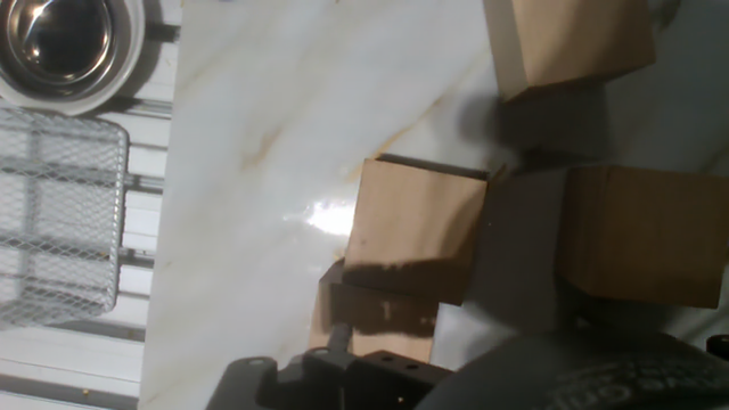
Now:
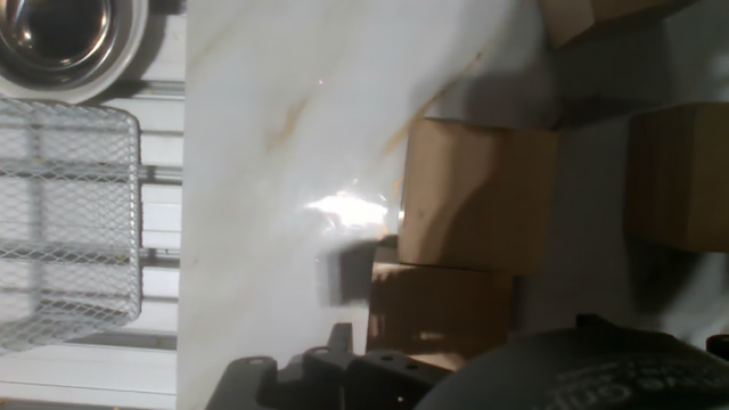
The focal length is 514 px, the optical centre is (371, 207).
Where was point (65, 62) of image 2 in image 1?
[68, 77]
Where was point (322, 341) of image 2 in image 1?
[277, 346]
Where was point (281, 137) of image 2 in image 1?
[255, 159]
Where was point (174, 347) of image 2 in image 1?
[143, 340]
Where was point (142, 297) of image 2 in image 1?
[118, 292]
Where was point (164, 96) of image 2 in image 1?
[153, 113]
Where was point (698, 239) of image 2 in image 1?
[603, 285]
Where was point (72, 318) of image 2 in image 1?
[52, 305]
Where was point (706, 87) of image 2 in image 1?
[638, 147]
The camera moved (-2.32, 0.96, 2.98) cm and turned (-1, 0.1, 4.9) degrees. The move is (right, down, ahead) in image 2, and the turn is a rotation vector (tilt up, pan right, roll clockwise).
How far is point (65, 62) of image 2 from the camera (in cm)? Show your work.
In image 1: (68, 77)
Lens distortion: small
Corrected for the turn = (68, 77) rotated by (1, -0.1, -4.9) degrees = (55, 94)
Parallax in y = 94 - 62 = 32 px
Pixels from centre = 94 - 207 = -113 px
Depth = (focal length × move down - pixels from centre × move ahead) / parallax = (514 × 0.96 - (-113) × 2.98) / 32 = (493.44 - (-336.74)) / 32 = 830.18 / 32 = 25.9 cm
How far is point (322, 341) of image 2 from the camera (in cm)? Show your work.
In image 1: (277, 346)
Lens distortion: small
Corrected for the turn = (277, 346) rotated by (1, -0.1, -4.9) degrees = (288, 344)
Parallax in x = 288 - 322 = -34 px
Pixels from centre = 288 - 371 = -83 px
Depth = (focal length × move right - pixels from centre × move ahead) / parallax = (514 × (-2.32) - (-83) × 2.98) / (-34) = (-1192.48 - (-247.34)) / (-34) = -945.14 / (-34) = 27.8 cm
